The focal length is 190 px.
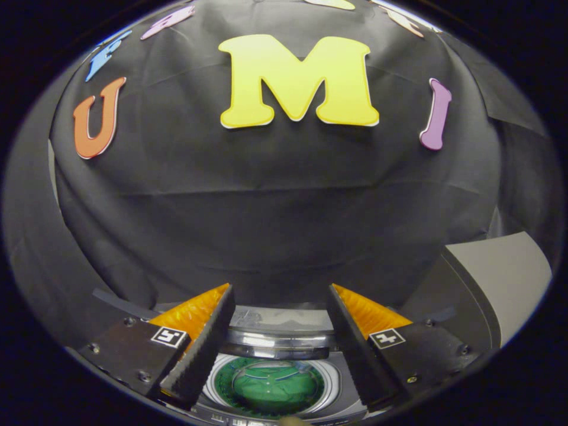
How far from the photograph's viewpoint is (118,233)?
516 millimetres

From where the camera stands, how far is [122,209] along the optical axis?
0.471m

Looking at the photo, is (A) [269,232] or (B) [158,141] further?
(A) [269,232]

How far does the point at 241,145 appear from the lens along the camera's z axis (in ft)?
1.344

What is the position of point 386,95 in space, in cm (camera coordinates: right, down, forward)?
(25.8, -34.6, 35.1)

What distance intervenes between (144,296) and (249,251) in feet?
2.349

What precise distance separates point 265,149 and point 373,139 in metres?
0.271

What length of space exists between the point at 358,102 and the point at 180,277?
0.883m

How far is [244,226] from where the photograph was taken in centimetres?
53.4

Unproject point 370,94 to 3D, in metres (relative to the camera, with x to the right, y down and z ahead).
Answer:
(0.208, -0.333, 0.350)

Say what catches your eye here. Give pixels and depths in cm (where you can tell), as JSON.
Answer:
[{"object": "small top-loading washing machine", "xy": [280, 342]}, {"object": "pale grey panel", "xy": [504, 278]}, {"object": "black cloth wall", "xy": [280, 206], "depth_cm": 50.6}]

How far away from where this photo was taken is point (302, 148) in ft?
1.386

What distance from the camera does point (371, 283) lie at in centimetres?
71.3

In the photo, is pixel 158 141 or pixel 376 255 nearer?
pixel 158 141

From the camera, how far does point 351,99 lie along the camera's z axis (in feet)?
1.154

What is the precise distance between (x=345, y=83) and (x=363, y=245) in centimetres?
56.1

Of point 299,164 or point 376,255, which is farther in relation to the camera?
point 376,255

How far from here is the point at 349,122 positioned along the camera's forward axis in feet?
1.248
